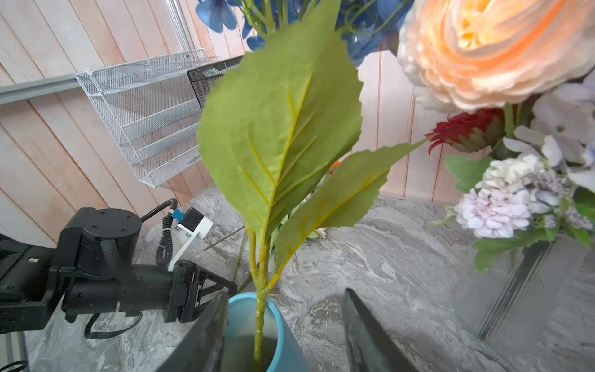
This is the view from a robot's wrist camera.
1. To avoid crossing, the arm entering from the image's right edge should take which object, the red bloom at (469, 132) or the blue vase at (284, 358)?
the red bloom
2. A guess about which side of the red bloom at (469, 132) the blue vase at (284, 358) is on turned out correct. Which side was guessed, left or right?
left
